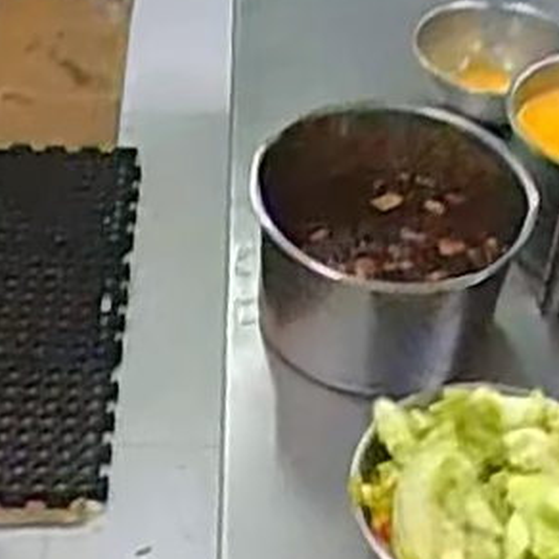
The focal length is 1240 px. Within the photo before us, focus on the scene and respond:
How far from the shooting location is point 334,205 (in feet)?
3.082

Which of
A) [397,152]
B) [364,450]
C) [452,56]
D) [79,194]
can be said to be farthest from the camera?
[79,194]

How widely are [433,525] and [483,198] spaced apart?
33.0 cm

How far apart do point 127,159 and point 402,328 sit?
1810 mm

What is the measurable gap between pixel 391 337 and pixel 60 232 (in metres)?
1.615

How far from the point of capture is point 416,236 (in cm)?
93.7

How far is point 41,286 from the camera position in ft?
7.502

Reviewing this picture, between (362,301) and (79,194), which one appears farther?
(79,194)

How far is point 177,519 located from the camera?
1.864m

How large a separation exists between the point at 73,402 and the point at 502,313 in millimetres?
1300

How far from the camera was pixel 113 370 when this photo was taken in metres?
2.185

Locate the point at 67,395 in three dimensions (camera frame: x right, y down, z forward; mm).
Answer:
(-368, 202, 2164)

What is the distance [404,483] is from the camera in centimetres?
70.2

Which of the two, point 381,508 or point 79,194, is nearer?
point 381,508

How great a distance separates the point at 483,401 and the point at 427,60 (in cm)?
47.1

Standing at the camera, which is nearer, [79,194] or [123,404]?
[123,404]

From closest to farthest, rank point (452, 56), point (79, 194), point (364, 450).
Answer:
point (364, 450)
point (452, 56)
point (79, 194)

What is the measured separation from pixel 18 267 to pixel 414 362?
153.3 centimetres

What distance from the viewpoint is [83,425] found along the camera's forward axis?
6.967ft

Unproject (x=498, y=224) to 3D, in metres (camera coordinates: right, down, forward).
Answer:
(0.163, -0.040, 0.927)

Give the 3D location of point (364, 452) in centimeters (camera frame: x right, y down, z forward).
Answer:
(5.2, 10.6, 75.5)

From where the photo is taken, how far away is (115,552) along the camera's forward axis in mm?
1866

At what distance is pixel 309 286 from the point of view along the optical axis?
84.0cm
